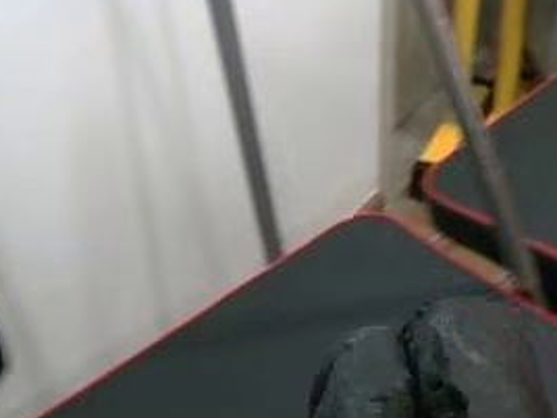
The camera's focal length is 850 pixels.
**Could you check if point (28, 86) is closer to the camera than 53 inches? Answer yes or no.**
Yes.

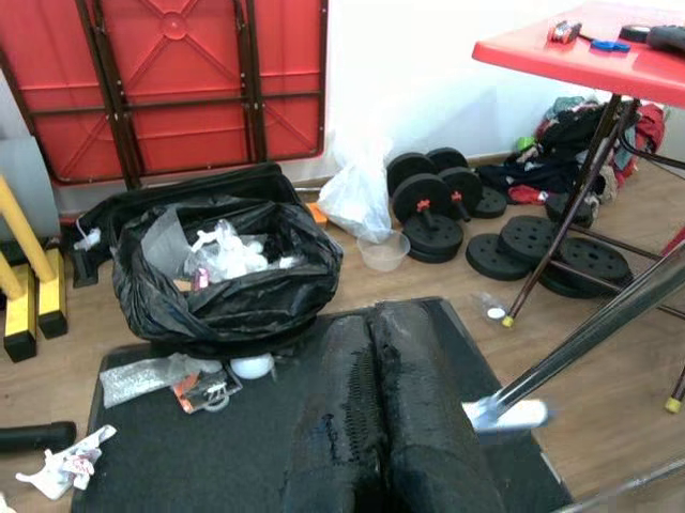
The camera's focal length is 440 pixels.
**Could you check if point (222, 60) is closer to the camera than 20 inches? Answer yes or no.**
No.

